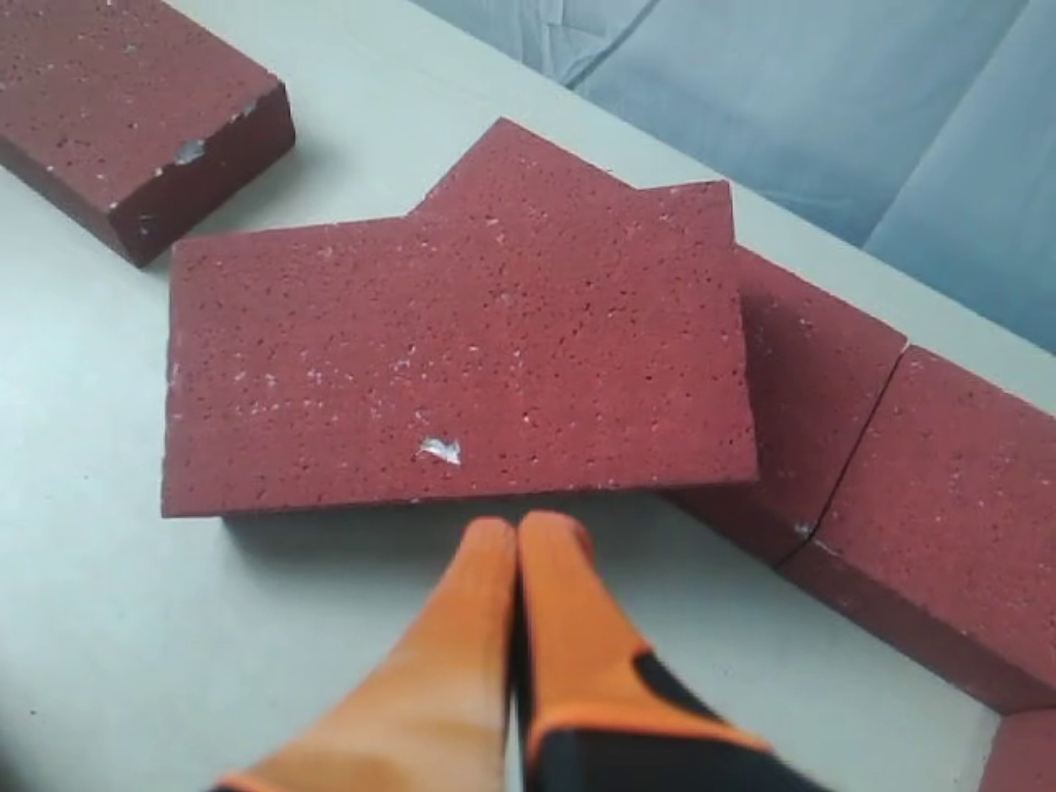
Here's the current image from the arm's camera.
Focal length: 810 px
width across the red brick @ (x=573, y=350) ... 11.3 centimeters
the red brick @ (x=573, y=350) estimated length ... 23.9 centimeters
range to the red brick @ (x=573, y=350) ... 31.8 centimeters
